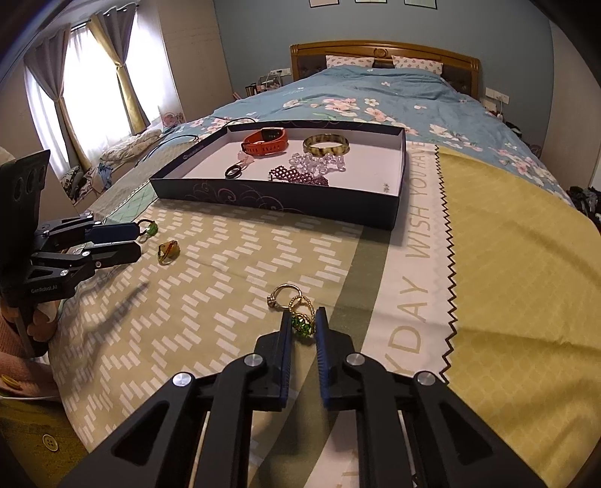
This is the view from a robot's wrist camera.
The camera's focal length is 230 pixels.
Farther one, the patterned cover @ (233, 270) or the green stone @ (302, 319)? The patterned cover
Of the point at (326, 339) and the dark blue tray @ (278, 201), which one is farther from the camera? The dark blue tray @ (278, 201)
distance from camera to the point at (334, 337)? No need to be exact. 0.10 m
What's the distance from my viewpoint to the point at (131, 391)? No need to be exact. 0.10 m
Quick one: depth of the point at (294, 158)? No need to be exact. 0.26 m
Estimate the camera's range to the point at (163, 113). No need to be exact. 1.94 m
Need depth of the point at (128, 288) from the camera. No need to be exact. 0.17 m
